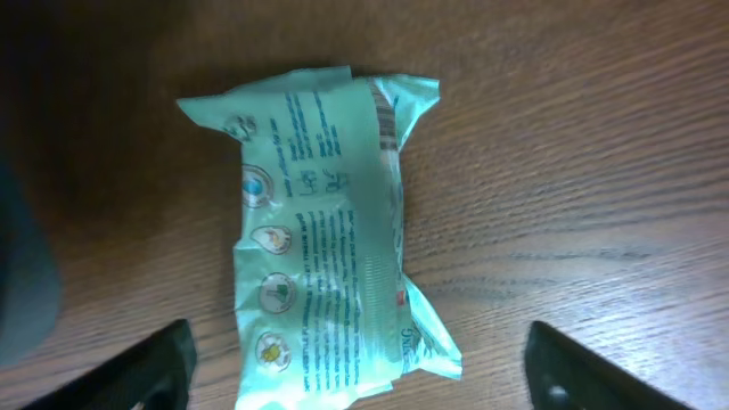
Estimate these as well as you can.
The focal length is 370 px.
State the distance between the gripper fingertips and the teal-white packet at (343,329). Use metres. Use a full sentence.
The gap from the gripper tips to the teal-white packet at (343,329) is around 0.018 metres.
